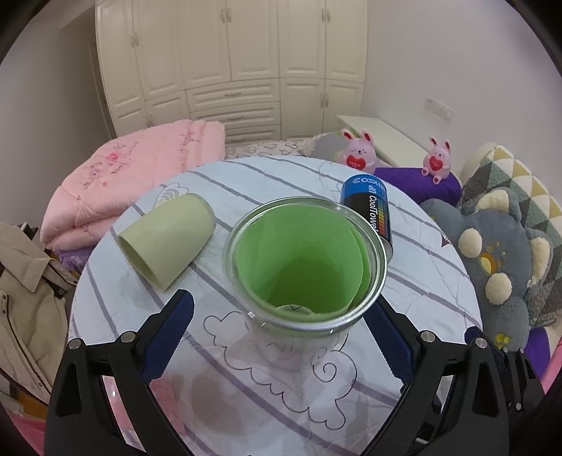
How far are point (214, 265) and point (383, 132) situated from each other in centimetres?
145.6

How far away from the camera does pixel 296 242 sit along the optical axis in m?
0.11

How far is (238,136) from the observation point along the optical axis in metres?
1.81

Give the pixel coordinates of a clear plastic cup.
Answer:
[306,267]

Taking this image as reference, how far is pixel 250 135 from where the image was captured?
181.8 centimetres

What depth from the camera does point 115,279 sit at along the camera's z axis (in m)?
0.22

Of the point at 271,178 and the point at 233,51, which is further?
the point at 233,51

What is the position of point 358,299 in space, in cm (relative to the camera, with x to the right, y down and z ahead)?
(3.1, 2.6, 7.5)

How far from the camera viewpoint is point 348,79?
59.41 inches

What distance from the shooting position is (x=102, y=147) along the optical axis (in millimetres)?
1013

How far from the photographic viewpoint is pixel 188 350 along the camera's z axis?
0.554ft

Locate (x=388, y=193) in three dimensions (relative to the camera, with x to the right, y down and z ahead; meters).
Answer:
(0.188, -0.064, 0.325)

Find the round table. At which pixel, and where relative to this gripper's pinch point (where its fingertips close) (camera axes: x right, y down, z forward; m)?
[422,281], offset (0.172, 0.024, 0.078)

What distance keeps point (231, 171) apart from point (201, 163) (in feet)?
2.04

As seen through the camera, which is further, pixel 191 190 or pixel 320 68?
pixel 320 68

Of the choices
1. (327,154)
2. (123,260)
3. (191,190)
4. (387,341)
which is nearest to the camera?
(387,341)

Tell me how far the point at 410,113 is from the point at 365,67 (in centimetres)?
75.0

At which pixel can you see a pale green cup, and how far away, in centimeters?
(165,239), 19.3 centimeters

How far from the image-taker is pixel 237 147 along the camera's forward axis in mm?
1430

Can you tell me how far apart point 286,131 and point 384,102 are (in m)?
0.92
